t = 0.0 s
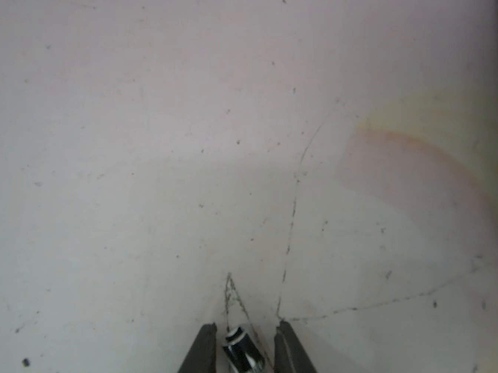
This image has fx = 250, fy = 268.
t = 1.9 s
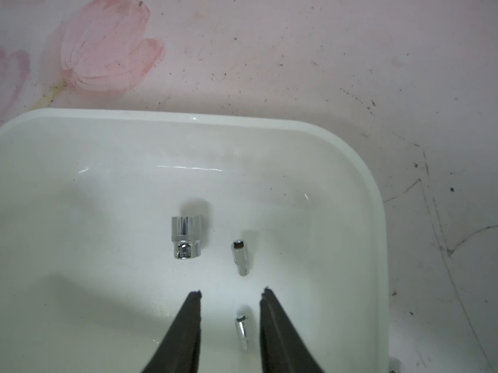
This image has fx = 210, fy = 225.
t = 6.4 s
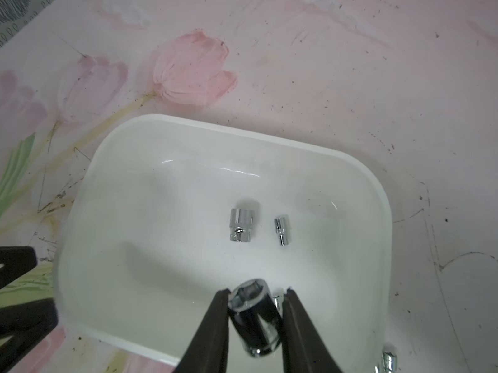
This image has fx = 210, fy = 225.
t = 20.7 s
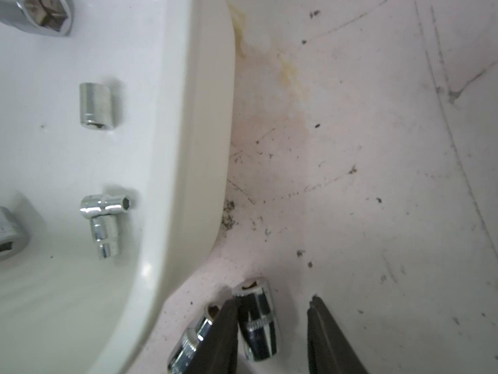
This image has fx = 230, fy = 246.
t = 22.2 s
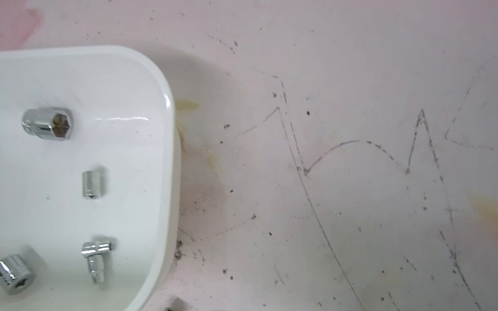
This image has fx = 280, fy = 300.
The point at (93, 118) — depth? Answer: 9.0 inches
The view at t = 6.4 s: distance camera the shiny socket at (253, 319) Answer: 3.3 inches
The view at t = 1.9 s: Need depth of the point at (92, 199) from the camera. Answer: 6.8 inches
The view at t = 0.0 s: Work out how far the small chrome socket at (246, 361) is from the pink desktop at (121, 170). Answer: 3.4 inches
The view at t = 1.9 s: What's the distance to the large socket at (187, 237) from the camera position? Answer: 6.6 inches
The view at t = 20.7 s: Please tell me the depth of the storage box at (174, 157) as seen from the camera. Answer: 1.8 inches
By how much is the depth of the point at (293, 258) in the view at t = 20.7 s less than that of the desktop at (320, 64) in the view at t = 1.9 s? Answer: 3.6 inches
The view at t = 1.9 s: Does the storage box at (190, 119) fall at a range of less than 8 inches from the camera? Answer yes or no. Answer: Yes
